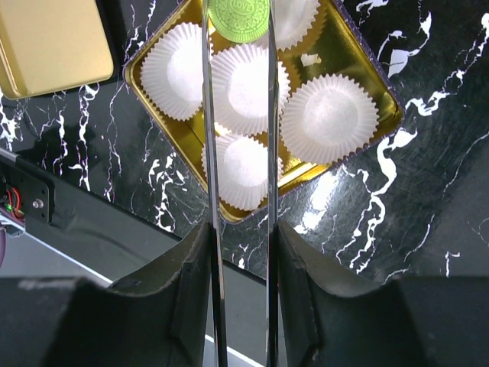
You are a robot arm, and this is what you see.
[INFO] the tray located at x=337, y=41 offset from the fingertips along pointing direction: 15.3 cm.
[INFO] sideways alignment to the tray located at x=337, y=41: 7.2 cm right.
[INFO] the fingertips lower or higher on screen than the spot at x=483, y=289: Higher.
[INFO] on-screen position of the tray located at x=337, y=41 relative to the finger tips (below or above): Above.
